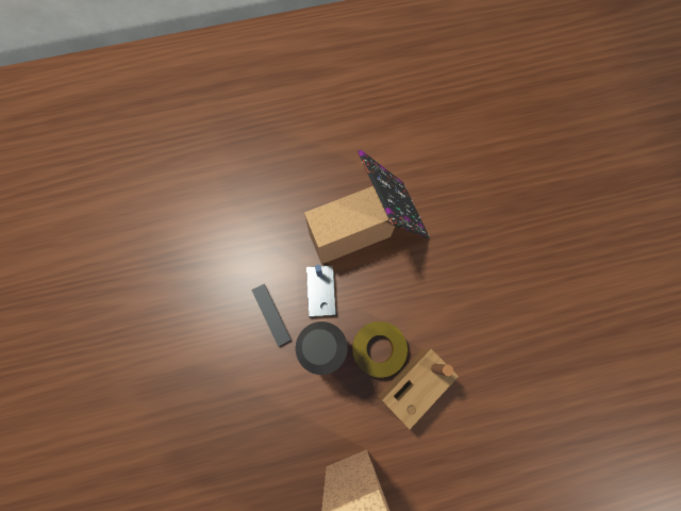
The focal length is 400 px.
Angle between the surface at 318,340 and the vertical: 90°
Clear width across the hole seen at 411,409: 10mm
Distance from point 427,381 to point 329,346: 147mm
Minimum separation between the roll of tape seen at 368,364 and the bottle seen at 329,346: 8mm
